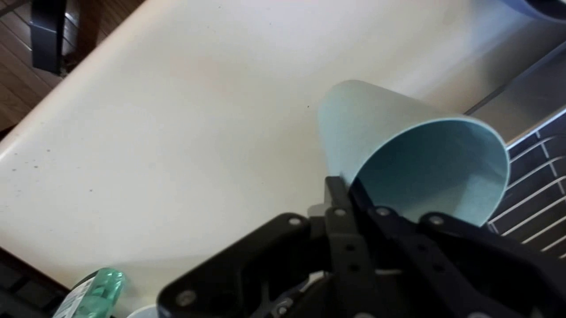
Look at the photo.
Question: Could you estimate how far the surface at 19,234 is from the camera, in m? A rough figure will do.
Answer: Around 0.38 meters

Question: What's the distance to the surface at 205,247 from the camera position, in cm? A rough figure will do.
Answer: Around 42 centimeters

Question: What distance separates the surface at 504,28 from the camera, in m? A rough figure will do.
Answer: Around 0.33 meters

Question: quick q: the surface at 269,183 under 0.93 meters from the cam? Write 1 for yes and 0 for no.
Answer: 1

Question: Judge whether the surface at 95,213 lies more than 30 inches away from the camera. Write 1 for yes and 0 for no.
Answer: 0

